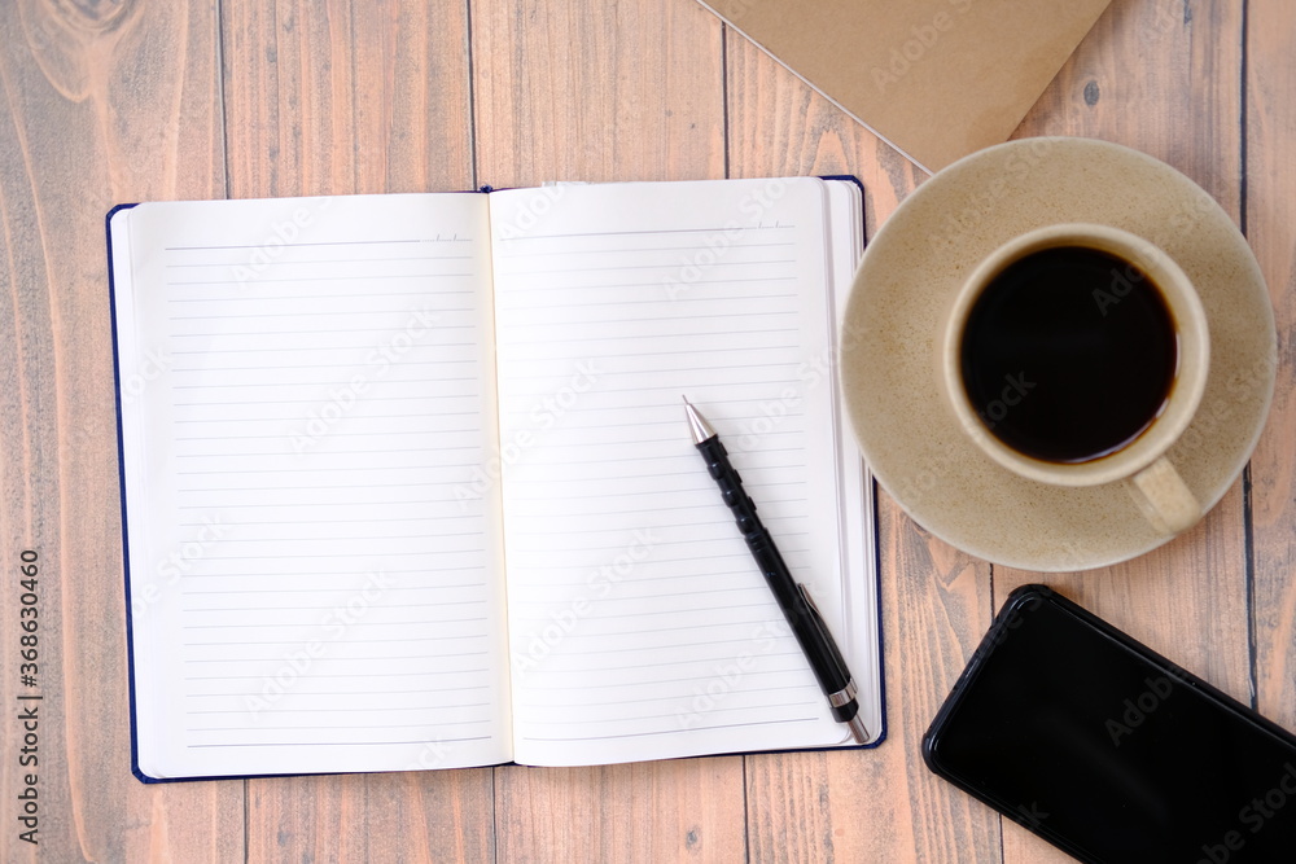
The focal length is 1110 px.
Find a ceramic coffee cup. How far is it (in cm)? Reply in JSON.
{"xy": [1080, 364], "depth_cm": 36.4}
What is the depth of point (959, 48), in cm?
40.2
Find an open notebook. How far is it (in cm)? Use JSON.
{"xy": [482, 473], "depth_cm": 41.2}
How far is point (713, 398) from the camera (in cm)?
41.1
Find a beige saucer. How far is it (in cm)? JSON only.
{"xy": [931, 285], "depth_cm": 36.4}
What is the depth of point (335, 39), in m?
0.421
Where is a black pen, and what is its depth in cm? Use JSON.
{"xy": [783, 582], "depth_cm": 40.5}
